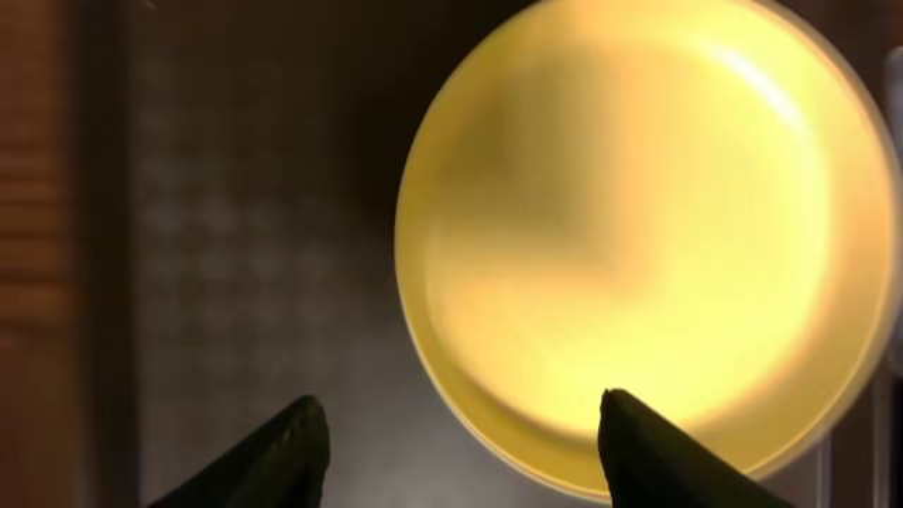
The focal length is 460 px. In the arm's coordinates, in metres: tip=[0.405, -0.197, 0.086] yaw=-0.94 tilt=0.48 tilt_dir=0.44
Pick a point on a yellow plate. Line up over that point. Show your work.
Yellow plate: at (646, 239)
Going straight down, the gripper lands at: (432, 347)
Gap right in the picture ≈ 0.085 m
Gap up in the picture ≈ 0.042 m
Picture right, in the arm's axes = (cos(yaw), sin(yaw)) = (cos(-0.94), sin(-0.94)) = (0.590, -0.808)
Picture up, in the arm's axes = (-sin(yaw), cos(yaw)) = (0.808, 0.590)
Move = gap right × picture right + gap up × picture up = 0.085 × (0.590, -0.808) + 0.042 × (0.808, 0.590) = (0.084, -0.044) m
New position = tip + move = (0.405, -0.197) + (0.084, -0.044) = (0.489, -0.241) m
Distance to move = √(0.084² + (-0.044)²) = 0.095 m
Lined up before moving (within 0.02 m)? 0.095 ≥ 0.02, so no
